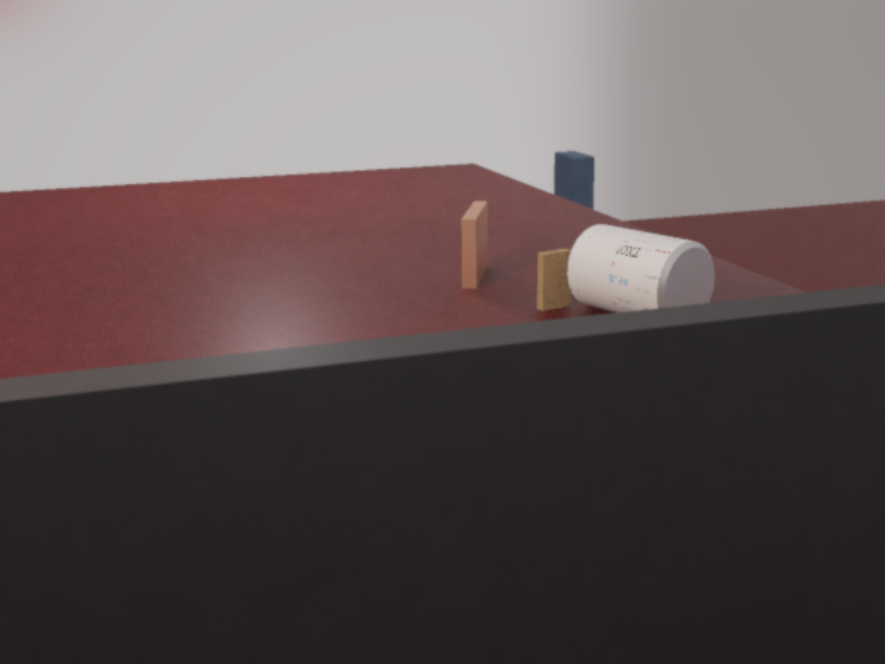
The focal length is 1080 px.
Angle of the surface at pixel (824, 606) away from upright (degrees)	0 deg
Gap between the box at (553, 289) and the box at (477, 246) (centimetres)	9.2 cm
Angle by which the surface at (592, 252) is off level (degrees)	56 deg
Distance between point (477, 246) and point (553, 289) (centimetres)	11.3 cm
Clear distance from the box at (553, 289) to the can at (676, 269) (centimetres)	0.5 cm
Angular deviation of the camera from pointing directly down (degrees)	73 deg
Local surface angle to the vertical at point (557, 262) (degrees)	0 deg
